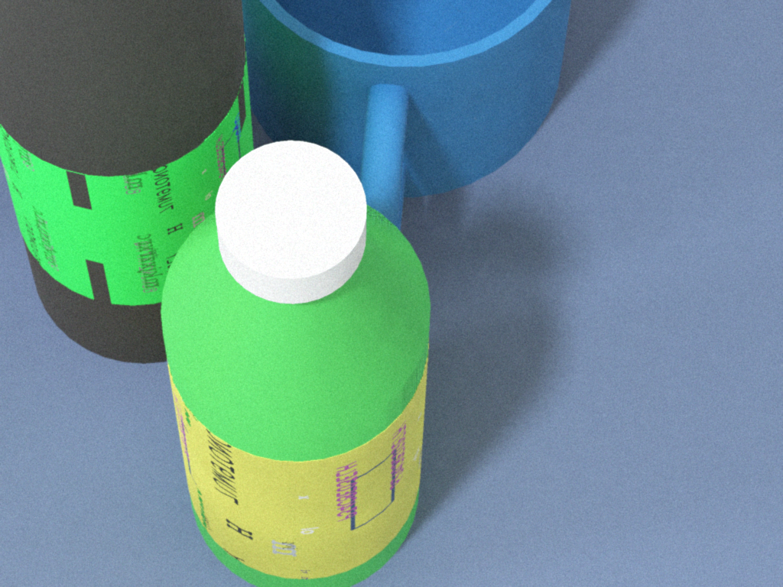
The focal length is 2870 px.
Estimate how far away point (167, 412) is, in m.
0.73
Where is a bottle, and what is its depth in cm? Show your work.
Location: (298, 371)
Edges: (167, 363), (427, 363)
Size in pixels = 427 - 167 = 260 px
True size: about 5.6 cm
Distance = focal length * true size / size in pixels = 2870 * 5.6 / 260 = 61.8 cm
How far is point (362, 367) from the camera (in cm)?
60.0
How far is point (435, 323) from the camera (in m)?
0.75
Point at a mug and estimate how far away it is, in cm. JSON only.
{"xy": [406, 96], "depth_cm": 69.9}
